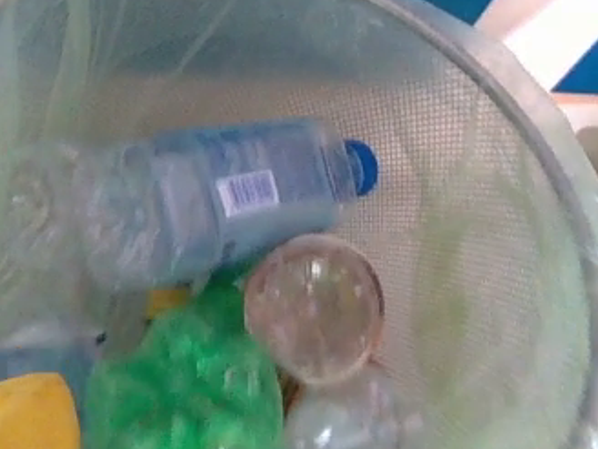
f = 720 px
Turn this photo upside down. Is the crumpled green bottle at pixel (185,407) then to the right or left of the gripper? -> right
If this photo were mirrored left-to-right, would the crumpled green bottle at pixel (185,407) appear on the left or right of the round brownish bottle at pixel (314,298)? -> right
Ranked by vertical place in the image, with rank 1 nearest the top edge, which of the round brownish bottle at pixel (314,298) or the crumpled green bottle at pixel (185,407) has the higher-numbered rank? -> the crumpled green bottle
